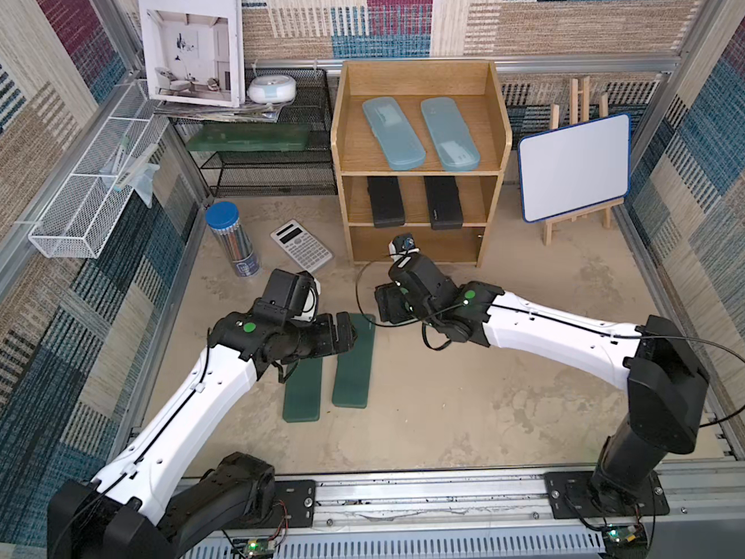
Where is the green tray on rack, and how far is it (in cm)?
(211, 136), 100.9 cm
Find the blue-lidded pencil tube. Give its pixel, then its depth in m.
(223, 216), 0.908 m
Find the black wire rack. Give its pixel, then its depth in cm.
(224, 172), 118.3 cm
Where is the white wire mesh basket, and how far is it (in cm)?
(79, 220), 71.9 cm
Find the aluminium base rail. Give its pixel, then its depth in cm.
(719, 511), 75.1 cm
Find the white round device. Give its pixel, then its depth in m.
(267, 88), 0.885 m
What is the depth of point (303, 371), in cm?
90.8
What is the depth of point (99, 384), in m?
0.825
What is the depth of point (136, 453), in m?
0.427
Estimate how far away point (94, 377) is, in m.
0.812
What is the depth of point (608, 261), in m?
1.081
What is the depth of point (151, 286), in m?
1.010
